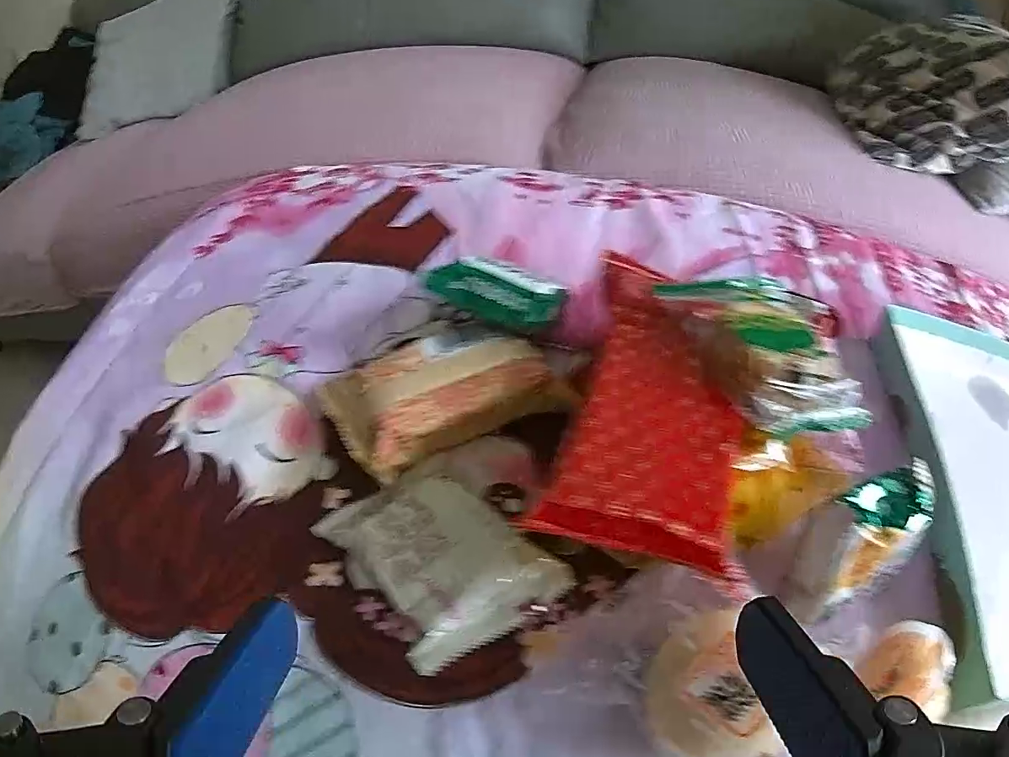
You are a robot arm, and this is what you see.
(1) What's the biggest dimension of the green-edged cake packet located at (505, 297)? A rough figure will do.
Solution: 56 millimetres.
